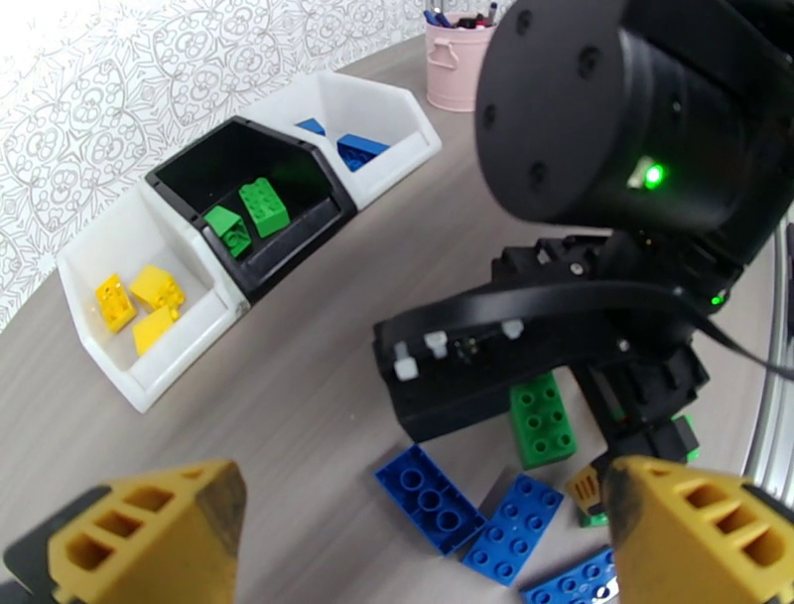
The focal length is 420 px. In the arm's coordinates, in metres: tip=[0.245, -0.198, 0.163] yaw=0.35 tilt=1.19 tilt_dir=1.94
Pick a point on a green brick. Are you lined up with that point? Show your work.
Green brick: at (541, 428)
Where the gripper would land if lowered vertically: (431, 540)
Error right in the picture ≈ 0.066 m
Error up in the picture ≈ 0.063 m
Picture right, in the arm's axes = (cos(yaw), sin(yaw)) = (cos(0.35), sin(0.35)) = (0.939, 0.343)
Picture up, in the arm's axes = (-sin(yaw), cos(yaw)) = (-0.343, 0.939)
Move = error right × picture right + error up × picture up = 0.066 × (0.939, 0.343) + 0.063 × (-0.343, 0.939) = (0.040, 0.082) m
Goal = tip + move = (0.245, -0.198) + (0.040, 0.082) = (0.285, -0.116) m
Distance to move = √(0.040² + 0.082²) = 0.091 m
Lined up (within 0.02 m)? 0.091 ≥ 0.02, so no
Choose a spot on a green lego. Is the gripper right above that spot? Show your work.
Green lego: at (266, 209)
Where the gripper would land if lowered vertically: (431, 540)
Error right in the picture ≈ -0.146 m
Error up in the picture ≈ 0.270 m
Picture right, in the arm's axes = (cos(yaw), sin(yaw)) = (cos(0.35), sin(0.35)) = (0.939, 0.343)
Picture up, in the arm's axes = (-sin(yaw), cos(yaw)) = (-0.343, 0.939)
Move = error right × picture right + error up × picture up = -0.146 × (0.939, 0.343) + 0.270 × (-0.343, 0.939) = (-0.230, 0.203) m
Goal = tip + move = (0.245, -0.198) + (-0.230, 0.203) = (0.015, 0.005) m
Distance to move = √((-0.230)² + 0.203²) = 0.307 m
Lined up (within 0.02 m)? 0.307 ≥ 0.02, so no
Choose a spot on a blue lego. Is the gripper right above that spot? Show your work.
Blue lego: at (434, 504)
Where the gripper would land if lowered vertically: (431, 540)
Error right in the picture ≈ 0.001 m
Error up in the picture ≈ 0.022 m
Picture right, in the arm's axes = (cos(yaw), sin(yaw)) = (cos(0.35), sin(0.35)) = (0.939, 0.343)
Picture up, in the arm's axes = (-sin(yaw), cos(yaw)) = (-0.343, 0.939)
Move = error right × picture right + error up × picture up = 0.001 × (0.939, 0.343) + 0.022 × (-0.343, 0.939) = (-0.007, 0.021) m
Goal = tip + move = (0.245, -0.198) + (-0.007, 0.021) = (0.238, -0.177) m
Distance to move = √((-0.007)² + 0.021²) = 0.022 m
Lined up (within 0.02 m)? 0.022 ≥ 0.02, so no
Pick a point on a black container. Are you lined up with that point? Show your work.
Black container: at (241, 152)
Where the gripper would land if lowered vertically: (431, 540)
Error right in the picture ≈ -0.192 m
Error up in the picture ≈ 0.346 m
Picture right, in the arm's axes = (cos(yaw), sin(yaw)) = (cos(0.35), sin(0.35)) = (0.939, 0.343)
Picture up, in the arm's axes = (-sin(yaw), cos(yaw)) = (-0.343, 0.939)
Move = error right × picture right + error up × picture up = -0.192 × (0.939, 0.343) + 0.346 × (-0.343, 0.939) = (-0.299, 0.259) m
Goal = tip + move = (0.245, -0.198) + (-0.299, 0.259) = (-0.054, 0.061) m
Distance to move = √((-0.299)² + 0.259²) = 0.396 m
Lined up (within 0.02 m)? 0.396 ≥ 0.02, so no
